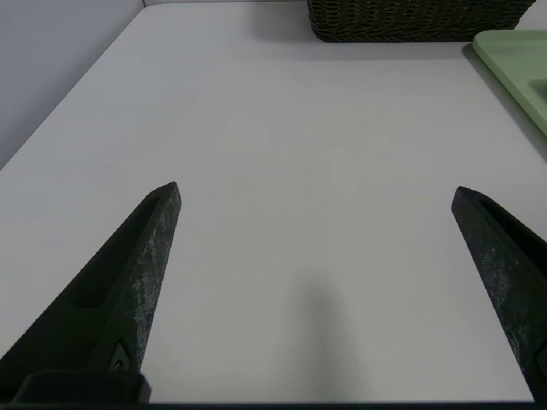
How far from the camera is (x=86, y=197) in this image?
10.17 inches

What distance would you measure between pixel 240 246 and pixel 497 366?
0.14 m

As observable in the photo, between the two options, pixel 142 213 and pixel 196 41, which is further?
pixel 196 41

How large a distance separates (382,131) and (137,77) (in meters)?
0.26

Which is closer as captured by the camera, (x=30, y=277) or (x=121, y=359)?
(x=121, y=359)

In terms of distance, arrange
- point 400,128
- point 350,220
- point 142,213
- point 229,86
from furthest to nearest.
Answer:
point 229,86 > point 400,128 > point 350,220 > point 142,213

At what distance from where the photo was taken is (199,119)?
0.32 metres

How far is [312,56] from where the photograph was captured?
0.41 m

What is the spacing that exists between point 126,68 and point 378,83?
10.55 inches

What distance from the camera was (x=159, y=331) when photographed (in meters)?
0.18

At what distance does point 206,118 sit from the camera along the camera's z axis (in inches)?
12.75

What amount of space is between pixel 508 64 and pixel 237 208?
329 millimetres

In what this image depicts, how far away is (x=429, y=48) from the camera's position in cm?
40.9

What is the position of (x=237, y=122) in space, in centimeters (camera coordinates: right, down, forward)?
(-3.1, -7.1, 31.7)

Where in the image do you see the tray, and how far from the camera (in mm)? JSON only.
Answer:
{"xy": [526, 63], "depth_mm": 369}

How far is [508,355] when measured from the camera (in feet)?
0.55

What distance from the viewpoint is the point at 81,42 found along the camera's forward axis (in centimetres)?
41.1

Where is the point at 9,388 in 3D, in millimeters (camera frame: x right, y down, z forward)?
(-44, 30, 62)
